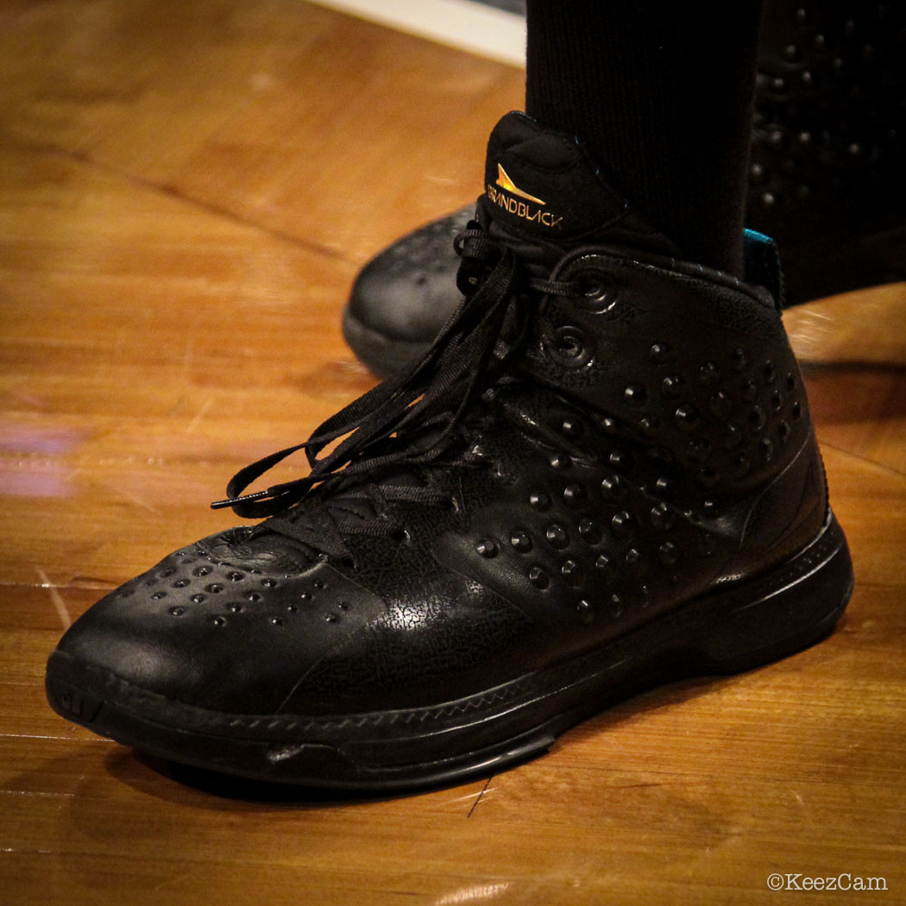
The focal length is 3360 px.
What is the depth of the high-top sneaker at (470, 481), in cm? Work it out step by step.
Opposite edges: (758, 233), (287, 785)
True size parallel to the image plane ≈ 26.6 cm
Size in the image = √((758 - 287)² + (785 - 233)²) = 726 px
Distance = focal length · true size / size in the image = 3360 · 26.6 / 726 = 123.1 cm
